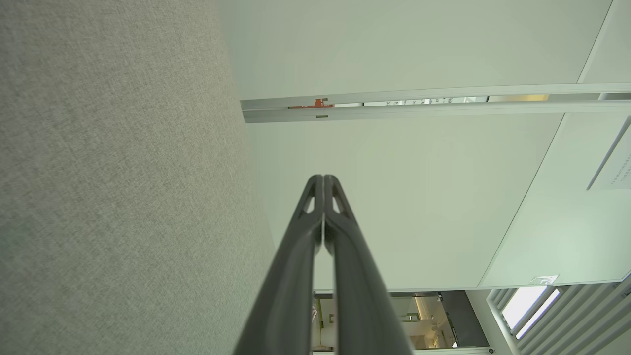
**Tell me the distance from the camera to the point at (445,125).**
28.2 inches

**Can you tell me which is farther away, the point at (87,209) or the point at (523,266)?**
the point at (523,266)

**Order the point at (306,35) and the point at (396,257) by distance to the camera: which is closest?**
the point at (306,35)

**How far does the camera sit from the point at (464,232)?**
36.5 inches

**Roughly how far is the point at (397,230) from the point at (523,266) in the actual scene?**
25.3 inches

